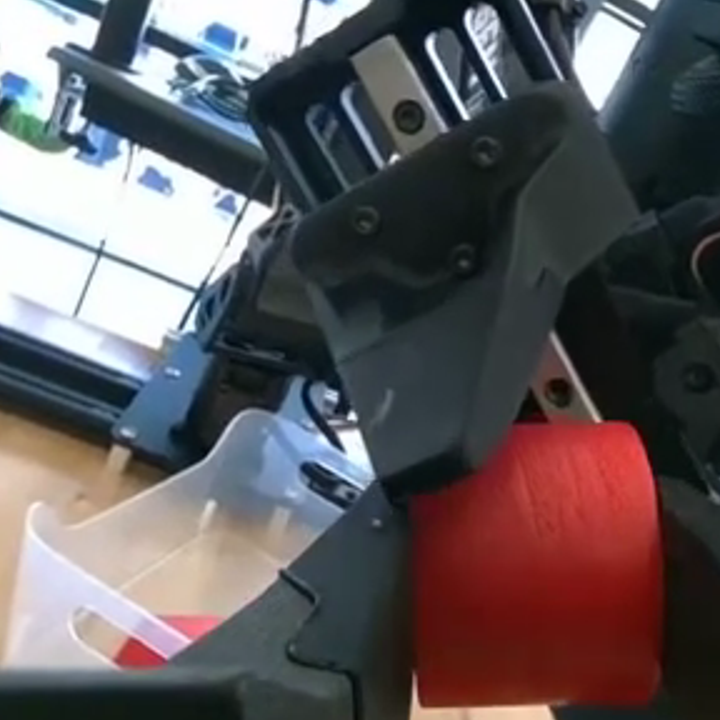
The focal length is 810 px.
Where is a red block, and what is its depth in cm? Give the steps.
Position in the image: (541, 556)
Endpoints: (535, 426), (539, 704)
Span in the image = √((539 − 535)² + (704 − 426)²) = 278 px
Physical span ≈ 3.3 cm
Distance = focal length × physical span / span in the image = 810 × 3.3 / 278 = 9.6 cm
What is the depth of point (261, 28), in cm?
286.5
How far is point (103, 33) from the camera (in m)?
0.939
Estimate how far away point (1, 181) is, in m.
2.923
